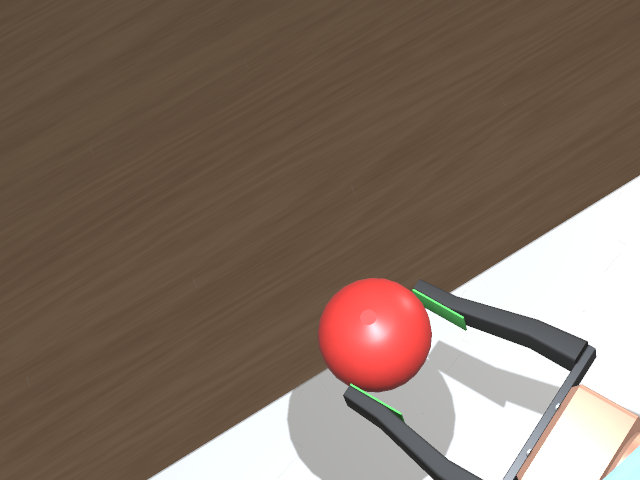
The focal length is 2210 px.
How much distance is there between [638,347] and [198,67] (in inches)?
47.93

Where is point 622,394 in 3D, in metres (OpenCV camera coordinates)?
(0.230, 0.118, 1.686)

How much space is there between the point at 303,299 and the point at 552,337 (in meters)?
1.270

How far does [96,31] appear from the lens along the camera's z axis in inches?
111.99

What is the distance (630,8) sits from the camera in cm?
287.2

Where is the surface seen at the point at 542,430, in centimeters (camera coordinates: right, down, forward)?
(13.7, 11.8, 136.5)

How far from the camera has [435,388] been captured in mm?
1687

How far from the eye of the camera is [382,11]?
2.865m

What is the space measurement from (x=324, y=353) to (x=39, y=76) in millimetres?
1484

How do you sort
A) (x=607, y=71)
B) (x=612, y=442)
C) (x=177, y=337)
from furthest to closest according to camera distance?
(x=607, y=71) > (x=177, y=337) > (x=612, y=442)

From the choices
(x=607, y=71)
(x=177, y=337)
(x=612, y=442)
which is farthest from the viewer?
(x=607, y=71)

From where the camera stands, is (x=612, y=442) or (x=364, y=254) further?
(x=364, y=254)

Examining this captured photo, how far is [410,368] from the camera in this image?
4.549 ft

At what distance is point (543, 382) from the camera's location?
1.690 metres

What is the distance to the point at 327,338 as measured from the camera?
1387 mm

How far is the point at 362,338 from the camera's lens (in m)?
1.374

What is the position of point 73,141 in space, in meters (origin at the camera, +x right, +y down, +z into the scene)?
(-0.307, -0.123, 2.755)

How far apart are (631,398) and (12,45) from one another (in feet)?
4.465

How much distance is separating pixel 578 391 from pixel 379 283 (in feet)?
0.465

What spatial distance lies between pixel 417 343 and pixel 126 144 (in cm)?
141.6

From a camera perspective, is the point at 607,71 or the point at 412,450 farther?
the point at 607,71

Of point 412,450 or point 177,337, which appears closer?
point 412,450

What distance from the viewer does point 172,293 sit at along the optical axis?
2642 millimetres
